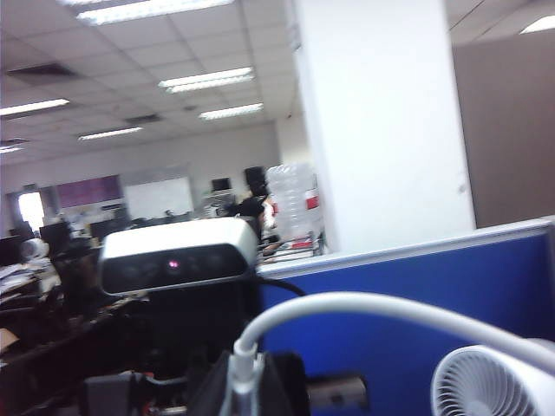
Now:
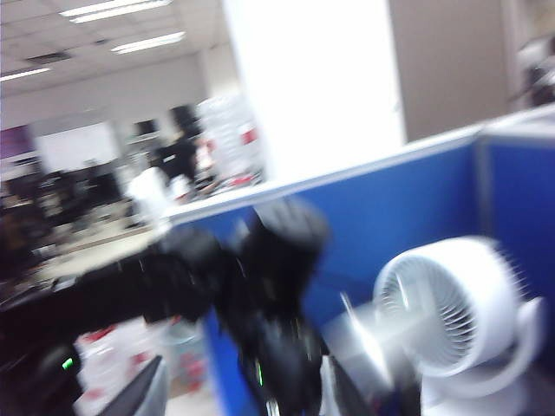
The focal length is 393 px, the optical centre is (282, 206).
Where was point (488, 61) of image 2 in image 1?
out of view
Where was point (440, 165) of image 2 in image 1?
[510, 254]
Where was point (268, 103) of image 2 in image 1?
[334, 172]
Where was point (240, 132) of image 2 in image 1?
[305, 197]
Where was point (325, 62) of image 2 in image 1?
[394, 137]
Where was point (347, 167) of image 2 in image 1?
[406, 247]
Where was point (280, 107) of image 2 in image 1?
[346, 176]
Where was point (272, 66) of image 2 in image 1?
[341, 138]
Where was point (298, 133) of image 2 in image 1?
[362, 203]
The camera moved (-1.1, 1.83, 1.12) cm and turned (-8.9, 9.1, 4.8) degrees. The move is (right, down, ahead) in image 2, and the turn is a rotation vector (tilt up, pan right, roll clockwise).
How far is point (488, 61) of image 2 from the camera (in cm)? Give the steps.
Same point in image 1: out of view, so can't triangulate
Depth by eye ≈ 163.3 cm
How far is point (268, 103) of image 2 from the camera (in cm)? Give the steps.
Same point in image 1: (334, 172)
Lens distortion: small
Without the rotation = (334, 172) rotated by (8.9, -9.1, -4.8) degrees = (266, 108)
Parallax in y = 108 - 103 = 5 px, too small to triangulate
Depth by eye ≈ 170.5 cm
